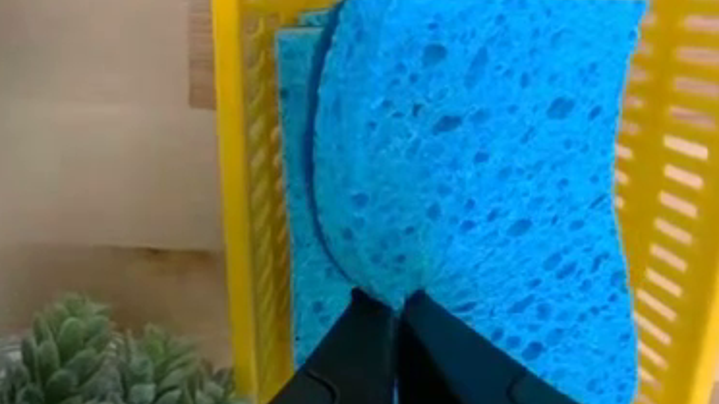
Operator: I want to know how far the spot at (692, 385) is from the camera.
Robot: Somewhere near 6.0 inches.
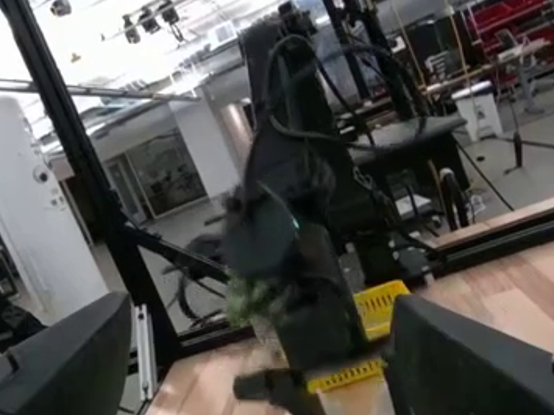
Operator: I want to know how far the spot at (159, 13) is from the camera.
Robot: Somewhere near 204.4 inches.
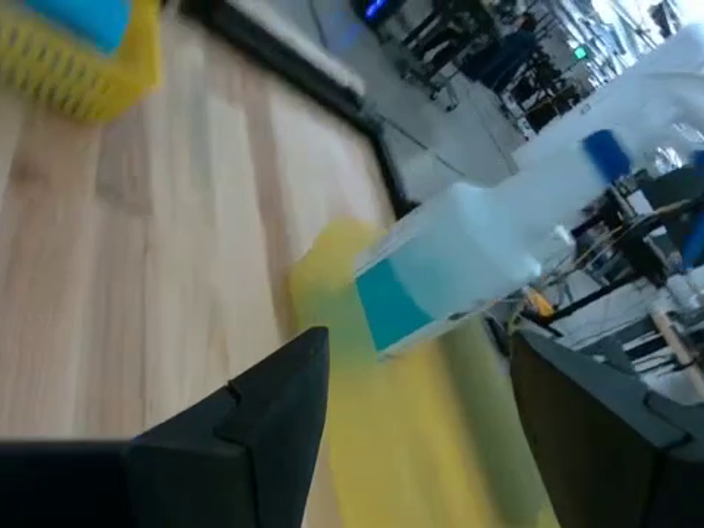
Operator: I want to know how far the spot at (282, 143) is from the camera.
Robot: Somewhere near 20.2 inches.
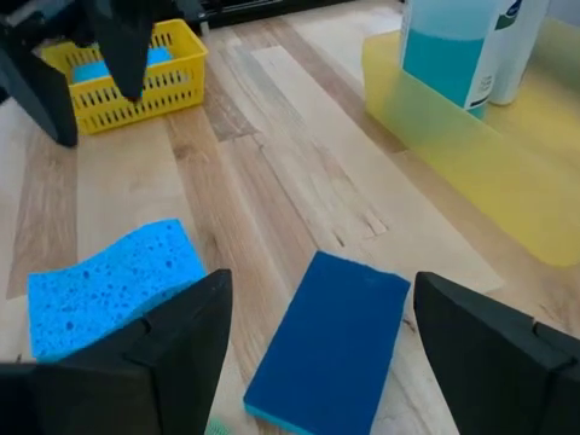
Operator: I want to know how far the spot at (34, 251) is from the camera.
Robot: Somewhere near 11.5 inches.
